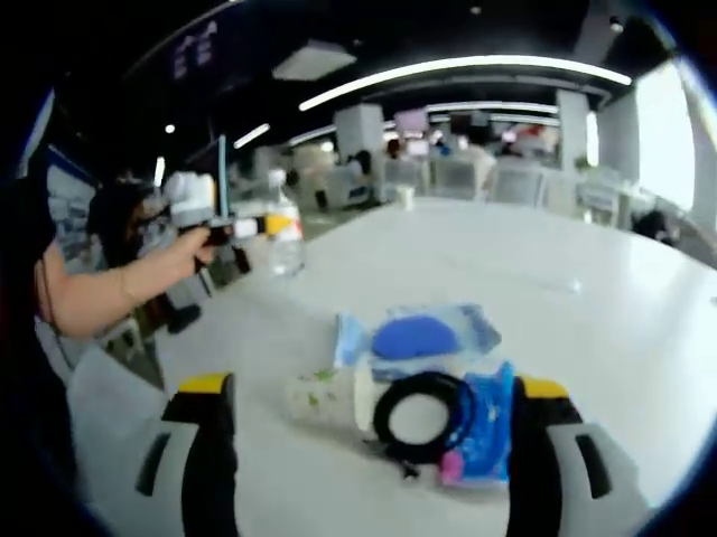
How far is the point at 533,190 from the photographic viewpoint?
4.298ft

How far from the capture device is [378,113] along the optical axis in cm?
489.7

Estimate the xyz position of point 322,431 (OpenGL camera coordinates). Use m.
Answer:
(-0.050, -0.171, -0.213)

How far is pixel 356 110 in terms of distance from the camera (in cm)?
471.6

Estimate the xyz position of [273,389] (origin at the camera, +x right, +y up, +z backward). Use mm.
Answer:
(-123, -152, -267)

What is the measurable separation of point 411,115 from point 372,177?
46.64 inches

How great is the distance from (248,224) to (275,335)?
18.6cm

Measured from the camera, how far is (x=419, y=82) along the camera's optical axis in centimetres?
382.8

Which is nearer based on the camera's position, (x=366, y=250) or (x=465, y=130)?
(x=366, y=250)

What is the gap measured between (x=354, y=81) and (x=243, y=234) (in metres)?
4.74

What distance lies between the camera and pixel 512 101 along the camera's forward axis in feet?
11.68

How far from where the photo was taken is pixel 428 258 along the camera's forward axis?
52.9 centimetres

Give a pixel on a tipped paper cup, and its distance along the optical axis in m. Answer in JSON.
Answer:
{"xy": [319, 398], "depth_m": 0.195}

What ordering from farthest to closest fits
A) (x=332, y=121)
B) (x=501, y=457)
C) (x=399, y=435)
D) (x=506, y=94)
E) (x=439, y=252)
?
(x=332, y=121) > (x=506, y=94) > (x=439, y=252) > (x=399, y=435) > (x=501, y=457)

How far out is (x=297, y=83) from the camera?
3.22 meters

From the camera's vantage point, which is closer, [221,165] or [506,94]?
[221,165]

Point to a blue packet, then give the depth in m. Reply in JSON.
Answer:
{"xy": [417, 335], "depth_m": 0.310}

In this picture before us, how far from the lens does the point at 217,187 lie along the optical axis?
511 millimetres

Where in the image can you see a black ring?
(420,411)

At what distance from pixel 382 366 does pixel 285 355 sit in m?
0.15
